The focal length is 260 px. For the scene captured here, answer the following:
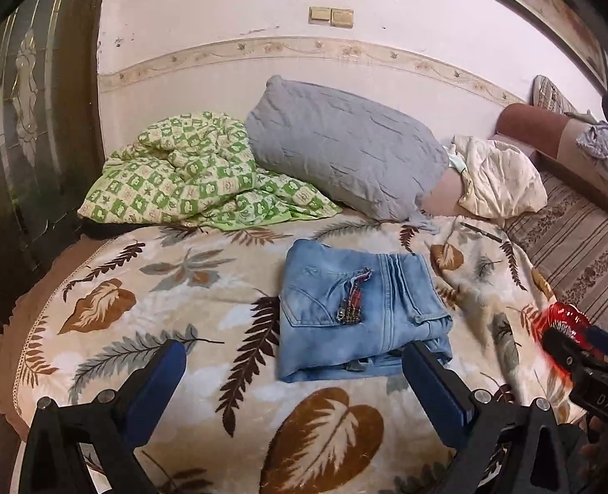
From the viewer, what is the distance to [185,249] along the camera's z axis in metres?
0.477

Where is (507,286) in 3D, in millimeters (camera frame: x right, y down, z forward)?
(471, 77, 446)

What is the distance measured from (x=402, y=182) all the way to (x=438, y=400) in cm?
61.1

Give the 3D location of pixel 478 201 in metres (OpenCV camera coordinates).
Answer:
(0.588, -0.166, 0.704)

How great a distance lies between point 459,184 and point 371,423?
0.793m

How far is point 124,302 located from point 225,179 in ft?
1.151

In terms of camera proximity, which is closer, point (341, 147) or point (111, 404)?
point (111, 404)

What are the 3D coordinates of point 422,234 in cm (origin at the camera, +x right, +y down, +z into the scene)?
(30.5, -3.5, 60.6)

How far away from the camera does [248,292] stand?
0.387 metres

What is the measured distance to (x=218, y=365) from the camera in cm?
27.0

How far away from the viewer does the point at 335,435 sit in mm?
209

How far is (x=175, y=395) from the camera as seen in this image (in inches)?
8.85

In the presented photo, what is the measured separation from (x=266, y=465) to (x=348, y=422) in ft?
0.324

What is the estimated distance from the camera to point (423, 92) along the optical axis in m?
0.833

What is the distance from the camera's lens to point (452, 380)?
7.2 centimetres

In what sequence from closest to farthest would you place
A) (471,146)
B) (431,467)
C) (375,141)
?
(431,467) < (375,141) < (471,146)

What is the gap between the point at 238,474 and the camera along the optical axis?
6.56 inches

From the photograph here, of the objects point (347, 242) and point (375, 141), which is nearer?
point (347, 242)

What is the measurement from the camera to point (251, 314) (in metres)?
0.348

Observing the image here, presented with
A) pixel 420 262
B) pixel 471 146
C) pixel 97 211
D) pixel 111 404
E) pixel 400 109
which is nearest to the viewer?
pixel 111 404

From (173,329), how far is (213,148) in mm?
508

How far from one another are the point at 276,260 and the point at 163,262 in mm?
219

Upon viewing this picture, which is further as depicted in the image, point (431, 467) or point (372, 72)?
point (372, 72)
